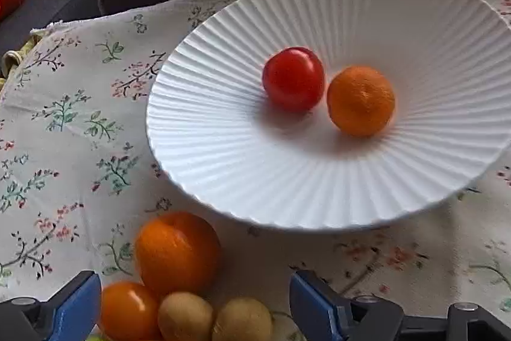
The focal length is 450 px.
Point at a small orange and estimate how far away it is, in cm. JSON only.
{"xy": [359, 92], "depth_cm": 21.6}
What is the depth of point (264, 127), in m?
0.257
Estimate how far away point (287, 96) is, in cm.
24.9
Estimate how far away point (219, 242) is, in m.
0.214
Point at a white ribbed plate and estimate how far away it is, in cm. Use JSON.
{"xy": [255, 163], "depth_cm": 22.7}
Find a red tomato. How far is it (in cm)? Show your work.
Pixel: (292, 79)
Endpoints: (280, 51), (309, 109)
Apparent size = sqrt((309 - 280)^2 + (109 - 51)^2) = 65 px
Actual size: about 3.8 cm
Depth = focal length * actual size / apparent size = 450 * 3.8 / 65 = 26.3 cm
